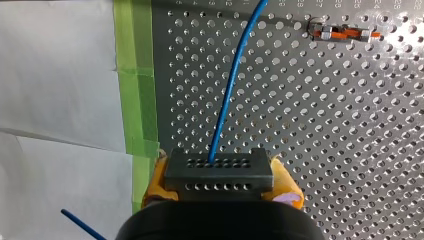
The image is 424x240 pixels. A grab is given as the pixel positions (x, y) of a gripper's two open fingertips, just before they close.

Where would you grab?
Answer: [[334, 54], [343, 9]]

